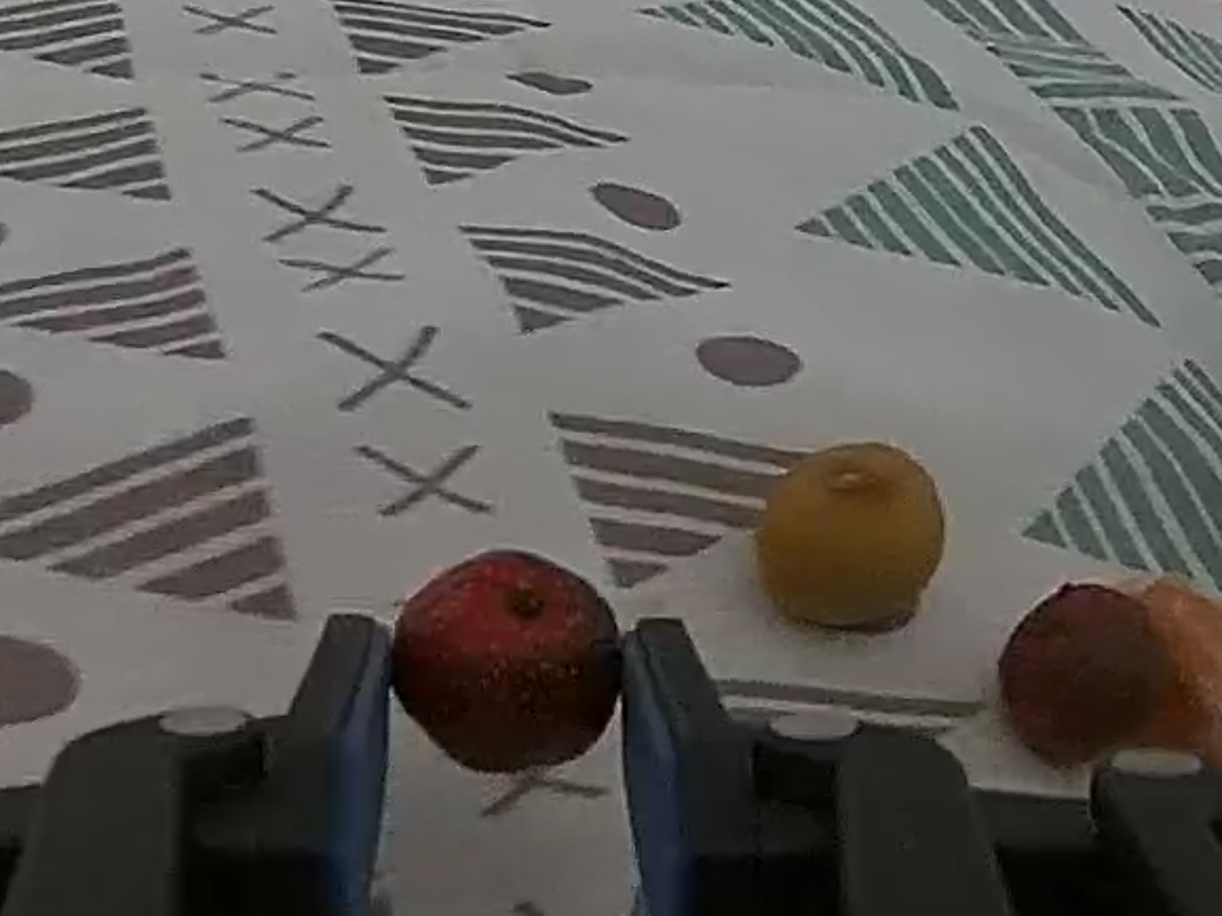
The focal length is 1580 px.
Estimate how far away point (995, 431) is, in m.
0.264
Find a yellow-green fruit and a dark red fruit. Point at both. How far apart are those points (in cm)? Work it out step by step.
Yellow-green fruit: at (849, 539), depth ≈ 21.2 cm
Dark red fruit: at (1085, 672), depth ≈ 20.2 cm
Gap across the image ≈ 3.7 cm
Depth gap = 21.2 − 20.2 = 1.0 cm
Total distance = √(gap across the image² + depth gap²) = √(3.7² + 1.0²) = 3.8 cm
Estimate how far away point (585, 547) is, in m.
0.223
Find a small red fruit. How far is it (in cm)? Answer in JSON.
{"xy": [511, 661], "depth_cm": 13.6}
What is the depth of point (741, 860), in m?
0.096
